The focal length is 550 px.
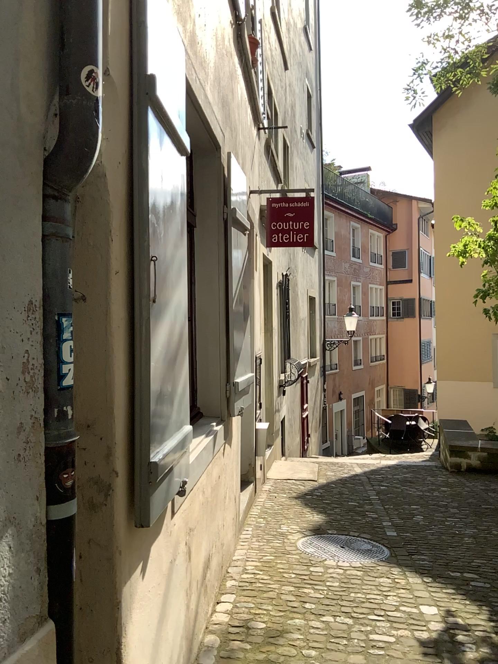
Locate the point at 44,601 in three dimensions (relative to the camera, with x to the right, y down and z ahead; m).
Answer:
(-0.48, 0.64, 1.29)

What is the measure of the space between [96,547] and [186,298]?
1.32 m

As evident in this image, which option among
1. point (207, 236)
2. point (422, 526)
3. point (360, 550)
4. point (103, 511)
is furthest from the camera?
point (422, 526)

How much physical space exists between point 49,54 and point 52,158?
248 millimetres

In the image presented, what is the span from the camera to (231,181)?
369cm

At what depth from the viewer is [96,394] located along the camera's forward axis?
162cm

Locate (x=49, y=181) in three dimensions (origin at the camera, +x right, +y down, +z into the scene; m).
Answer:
(-0.48, -0.36, 1.33)

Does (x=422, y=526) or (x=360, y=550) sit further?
(x=422, y=526)

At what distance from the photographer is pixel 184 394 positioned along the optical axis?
7.46 feet

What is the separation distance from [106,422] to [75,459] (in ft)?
0.46

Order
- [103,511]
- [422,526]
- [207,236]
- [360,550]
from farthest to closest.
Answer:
[422,526] > [360,550] > [207,236] > [103,511]

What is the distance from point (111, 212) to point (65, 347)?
478mm

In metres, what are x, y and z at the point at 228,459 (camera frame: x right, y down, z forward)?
(-0.15, 0.87, 3.71)

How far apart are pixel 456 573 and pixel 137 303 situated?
319cm

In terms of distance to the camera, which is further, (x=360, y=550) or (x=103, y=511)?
(x=360, y=550)

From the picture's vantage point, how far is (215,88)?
3.54 meters

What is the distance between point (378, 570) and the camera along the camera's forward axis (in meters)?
3.72

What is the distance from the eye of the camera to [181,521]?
7.59 feet

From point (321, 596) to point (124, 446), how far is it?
7.19 ft

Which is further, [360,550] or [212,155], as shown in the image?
[360,550]

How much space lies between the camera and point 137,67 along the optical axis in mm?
1673

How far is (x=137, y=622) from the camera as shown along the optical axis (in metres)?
1.76

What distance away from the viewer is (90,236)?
5.21 ft
